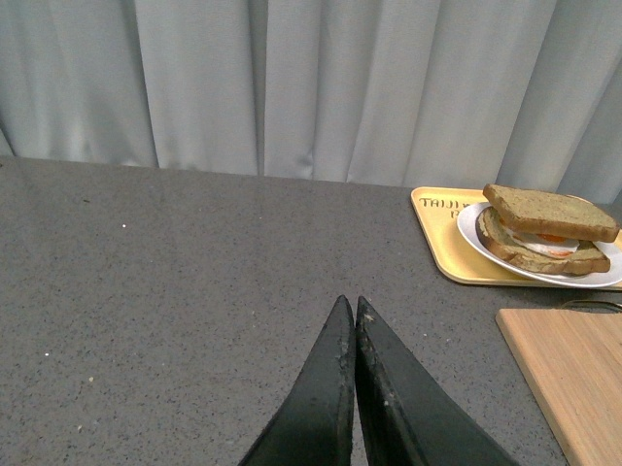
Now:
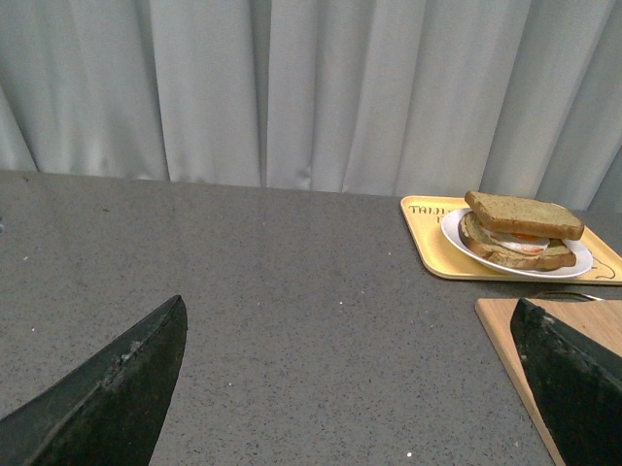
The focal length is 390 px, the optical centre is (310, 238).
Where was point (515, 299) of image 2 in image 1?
[541, 309]
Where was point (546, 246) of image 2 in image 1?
[576, 248]
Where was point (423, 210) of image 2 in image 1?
[435, 203]
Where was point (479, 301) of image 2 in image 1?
[501, 312]
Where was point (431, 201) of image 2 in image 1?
[444, 193]
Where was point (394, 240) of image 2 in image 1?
[403, 237]
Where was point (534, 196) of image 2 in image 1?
[556, 189]
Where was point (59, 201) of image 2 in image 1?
[36, 190]
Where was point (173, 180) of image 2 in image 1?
[162, 166]
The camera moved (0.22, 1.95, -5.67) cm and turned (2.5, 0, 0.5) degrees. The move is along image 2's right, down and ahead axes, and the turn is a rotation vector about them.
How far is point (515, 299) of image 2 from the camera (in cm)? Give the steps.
In image 1: (541, 309)
Lens distortion: small
Corrected for the turn = (541, 309) rotated by (-2.5, 0, -0.5) degrees = (544, 325)
Shift in x = 544 − 515 = 29 px
Pixels from centre = 544 − 310 = 234 px
Depth = (focal length × move right − pixels from centre × move ahead) ÷ shift = (390 × 0.22 − 234 × (-5.67)) ÷ 29 = (85.8 − (-1326.78)) ÷ 29 = 1412.58 ÷ 29 = 48.7 cm
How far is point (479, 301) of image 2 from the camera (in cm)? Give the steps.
In image 1: (501, 312)
Lens distortion: small
Corrected for the turn = (501, 312) rotated by (-2.5, 0, -0.5) degrees = (503, 328)
Shift in y = 328 − 301 = 27 px
Pixels from centre = 328 − 238 = 90 px
Depth = (focal length × move down − pixels from centre × move ahead) ÷ shift = (390 × 1.95 − 90 × (-5.67)) ÷ 27 = (760.5 − (-510.3)) ÷ 27 = 1270.8 ÷ 27 = 47.1 cm
